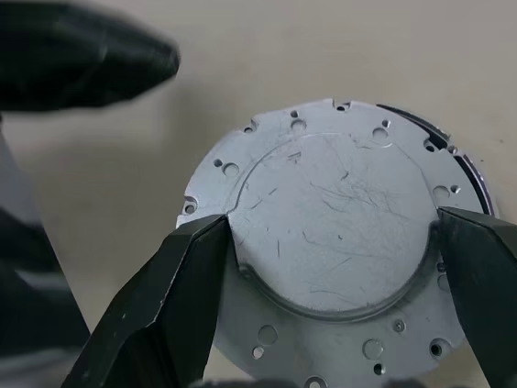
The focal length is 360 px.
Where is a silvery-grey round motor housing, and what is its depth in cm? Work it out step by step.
Location: (336, 300)
Edge pixels: (301, 105), (386, 379)
Size in pixels = √((386 - 301)² + (379 - 105)²) = 287 px
True size ≈ 7.8 cm
Depth = focal length × true size / size in pixels = 360 × 7.8 / 287 = 9.8 cm
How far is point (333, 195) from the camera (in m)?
0.099
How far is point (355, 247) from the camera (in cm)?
9.4
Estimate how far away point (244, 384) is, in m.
0.050
